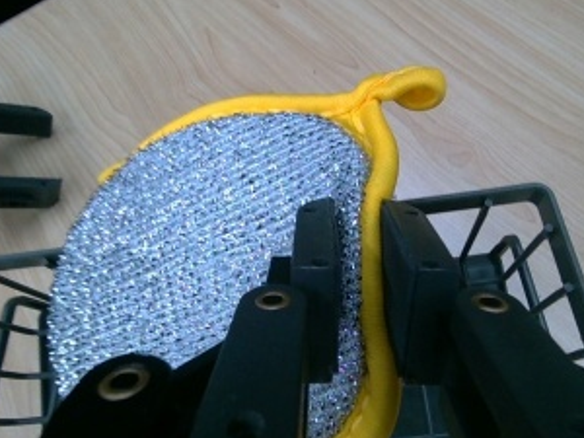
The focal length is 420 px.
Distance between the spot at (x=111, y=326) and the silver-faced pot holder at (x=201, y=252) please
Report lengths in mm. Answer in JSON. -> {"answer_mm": 29}
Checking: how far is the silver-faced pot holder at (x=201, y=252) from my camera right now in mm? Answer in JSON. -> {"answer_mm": 113}
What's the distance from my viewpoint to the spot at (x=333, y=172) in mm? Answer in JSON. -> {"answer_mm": 112}
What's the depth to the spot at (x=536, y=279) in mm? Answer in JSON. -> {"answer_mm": 221}
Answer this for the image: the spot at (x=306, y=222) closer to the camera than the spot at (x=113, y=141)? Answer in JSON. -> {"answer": true}
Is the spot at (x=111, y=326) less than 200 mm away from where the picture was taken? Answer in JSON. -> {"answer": true}
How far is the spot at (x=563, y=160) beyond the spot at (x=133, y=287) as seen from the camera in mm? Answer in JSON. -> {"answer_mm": 133}
